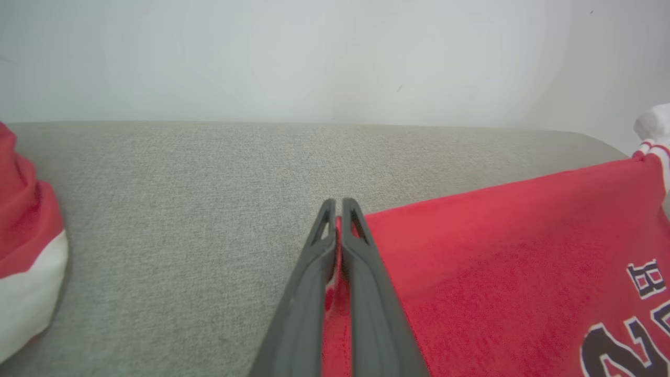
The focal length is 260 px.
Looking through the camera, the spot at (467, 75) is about 48.2 cm away.
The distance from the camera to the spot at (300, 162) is 22.0 cm.
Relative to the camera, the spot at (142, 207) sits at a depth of 15.4 cm.
